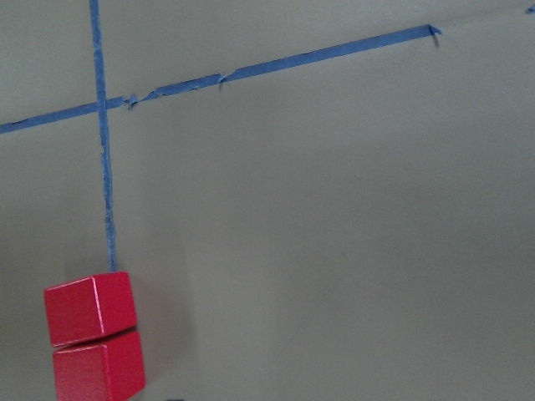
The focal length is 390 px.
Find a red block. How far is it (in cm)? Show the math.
Pixel: (89, 308)
Edge pixels: (83, 279), (95, 338)
Span in pixels = √((95 − 83)² + (338 − 279)²) = 60 px
True span ≈ 4.8 cm
Distance from the camera = focal length × true span / span in pixels = 390 × 4.8 / 60 = 31.2 cm
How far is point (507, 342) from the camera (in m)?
0.285
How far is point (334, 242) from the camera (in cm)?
32.0
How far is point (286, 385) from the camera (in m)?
0.318
